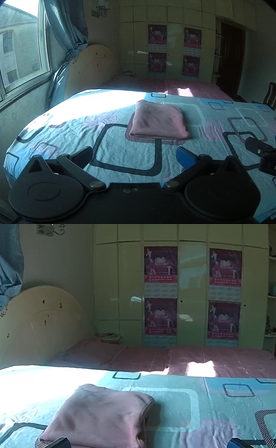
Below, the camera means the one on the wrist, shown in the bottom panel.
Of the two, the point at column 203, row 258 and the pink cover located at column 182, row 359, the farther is the point at column 203, row 258.
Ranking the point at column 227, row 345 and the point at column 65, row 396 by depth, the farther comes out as the point at column 227, row 345.
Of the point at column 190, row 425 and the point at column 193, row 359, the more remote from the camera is the point at column 193, row 359.
